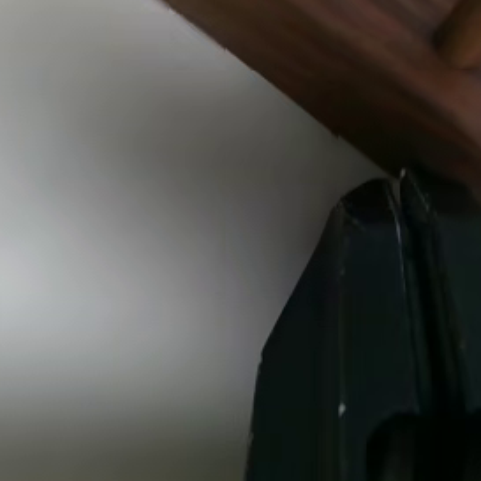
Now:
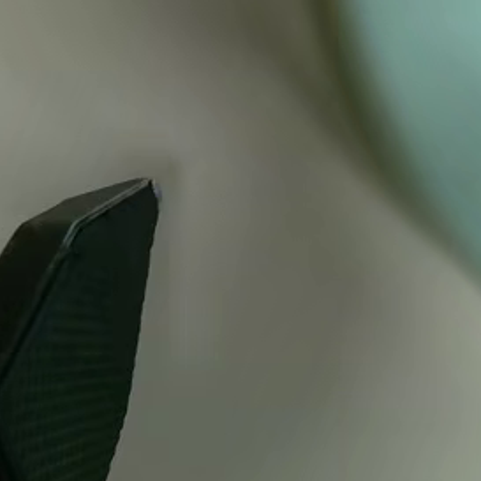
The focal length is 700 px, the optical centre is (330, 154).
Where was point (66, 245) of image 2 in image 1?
on the gripper
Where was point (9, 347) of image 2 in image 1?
on the gripper
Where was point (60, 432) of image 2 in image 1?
on the gripper
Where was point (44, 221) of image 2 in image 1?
on the gripper
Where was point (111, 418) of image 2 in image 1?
on the gripper
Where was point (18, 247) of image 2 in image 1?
on the gripper
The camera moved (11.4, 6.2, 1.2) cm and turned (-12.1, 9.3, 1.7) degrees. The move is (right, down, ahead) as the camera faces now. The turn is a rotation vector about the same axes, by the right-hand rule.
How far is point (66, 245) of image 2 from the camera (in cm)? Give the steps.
In image 1: it moves with the camera, so can't triangulate
Depth by eye ≈ 7.1 cm
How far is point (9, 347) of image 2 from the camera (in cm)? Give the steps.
In image 1: it moves with the camera, so can't triangulate
Depth by eye ≈ 6.0 cm
